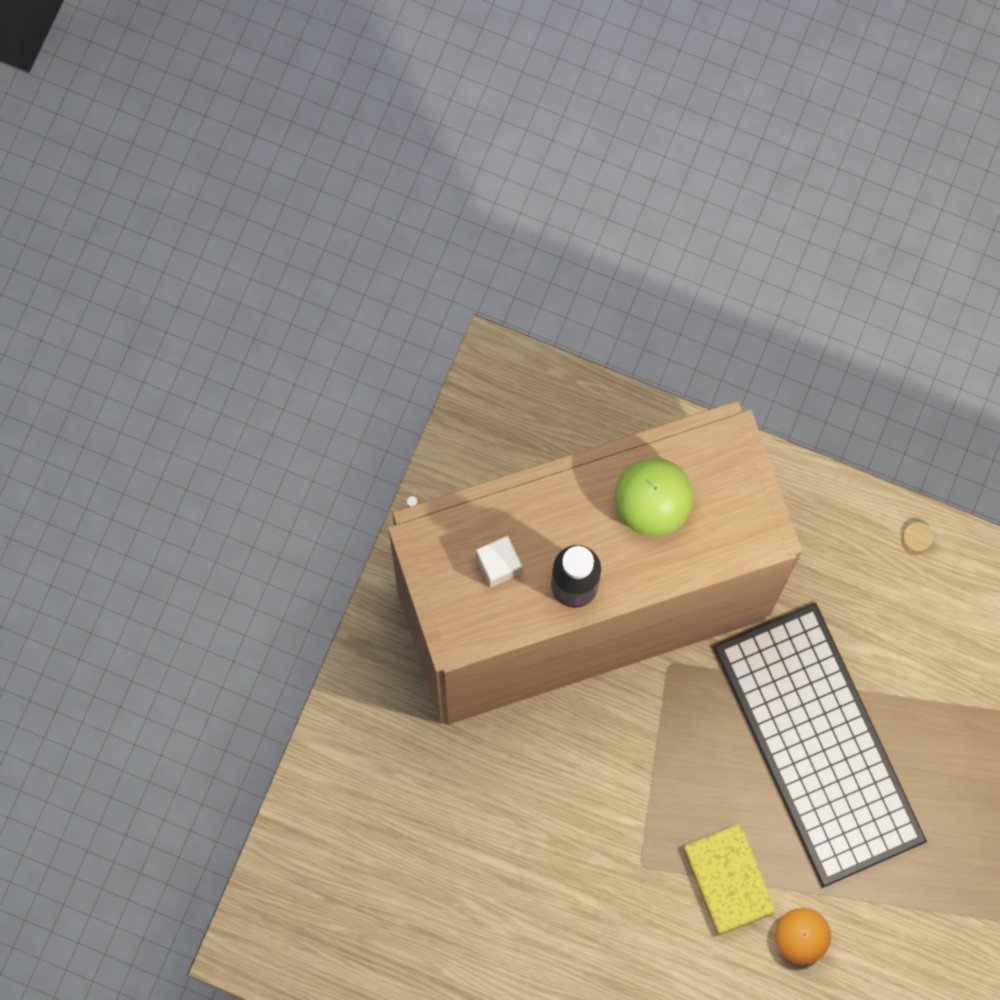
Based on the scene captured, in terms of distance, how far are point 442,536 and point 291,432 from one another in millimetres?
1201

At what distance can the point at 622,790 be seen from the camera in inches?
140.42

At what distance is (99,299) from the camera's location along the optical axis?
175.62 inches

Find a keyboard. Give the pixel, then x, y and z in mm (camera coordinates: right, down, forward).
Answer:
(819,745), at (364, 280, 3560)

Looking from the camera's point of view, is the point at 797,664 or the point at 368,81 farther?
the point at 368,81

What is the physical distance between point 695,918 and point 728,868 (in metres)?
0.07

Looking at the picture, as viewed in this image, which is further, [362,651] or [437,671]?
[362,651]

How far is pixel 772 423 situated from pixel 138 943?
1144 millimetres

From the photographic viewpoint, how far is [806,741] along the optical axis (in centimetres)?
356.1

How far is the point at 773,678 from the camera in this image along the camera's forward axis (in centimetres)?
357.9

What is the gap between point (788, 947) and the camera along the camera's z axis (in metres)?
3.48

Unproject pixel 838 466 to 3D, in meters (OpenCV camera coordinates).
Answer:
(0.395, -0.039, 3.650)

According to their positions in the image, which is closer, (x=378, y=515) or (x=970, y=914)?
(x=970, y=914)

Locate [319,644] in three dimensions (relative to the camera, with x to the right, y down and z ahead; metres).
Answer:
(-0.252, 0.201, 4.355)

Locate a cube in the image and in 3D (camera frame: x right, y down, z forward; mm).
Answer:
[499, 561], at (-1, 63, 3207)

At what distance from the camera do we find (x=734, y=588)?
331.3cm

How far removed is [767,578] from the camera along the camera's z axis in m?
3.32

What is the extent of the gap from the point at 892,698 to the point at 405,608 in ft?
1.88

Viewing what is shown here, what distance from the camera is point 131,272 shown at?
447.0 centimetres
